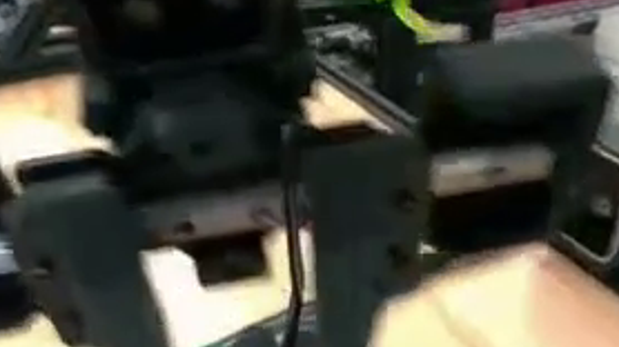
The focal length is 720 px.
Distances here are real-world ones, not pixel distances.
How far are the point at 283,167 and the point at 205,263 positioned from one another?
1.53 inches

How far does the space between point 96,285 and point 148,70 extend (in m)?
0.05

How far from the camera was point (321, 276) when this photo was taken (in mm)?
175

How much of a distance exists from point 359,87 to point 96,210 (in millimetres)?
389

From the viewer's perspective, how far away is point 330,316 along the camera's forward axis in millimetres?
178

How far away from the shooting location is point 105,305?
0.17 m

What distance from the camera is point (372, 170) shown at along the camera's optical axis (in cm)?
17.0

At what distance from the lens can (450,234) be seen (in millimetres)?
199

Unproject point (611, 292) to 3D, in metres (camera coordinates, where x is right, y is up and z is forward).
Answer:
(0.120, -0.049, 0.304)

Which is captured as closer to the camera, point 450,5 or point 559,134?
point 559,134

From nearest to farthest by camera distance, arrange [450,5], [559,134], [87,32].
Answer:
[87,32] < [559,134] < [450,5]

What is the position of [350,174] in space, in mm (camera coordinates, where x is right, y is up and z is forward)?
(9, -1, 170)

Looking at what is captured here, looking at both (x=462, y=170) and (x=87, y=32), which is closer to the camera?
(x=87, y=32)

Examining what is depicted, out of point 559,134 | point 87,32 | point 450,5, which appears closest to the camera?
point 87,32

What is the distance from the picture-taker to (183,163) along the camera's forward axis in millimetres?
174

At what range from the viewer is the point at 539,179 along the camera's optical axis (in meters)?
0.19

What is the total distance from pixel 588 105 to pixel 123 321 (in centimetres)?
12.0

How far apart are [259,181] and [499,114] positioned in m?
0.06

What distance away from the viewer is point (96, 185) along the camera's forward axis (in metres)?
0.17

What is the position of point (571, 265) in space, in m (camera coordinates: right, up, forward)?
(0.110, -0.040, 0.322)

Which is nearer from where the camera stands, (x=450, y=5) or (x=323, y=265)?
(x=323, y=265)

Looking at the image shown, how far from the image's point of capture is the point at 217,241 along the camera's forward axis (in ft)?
0.62
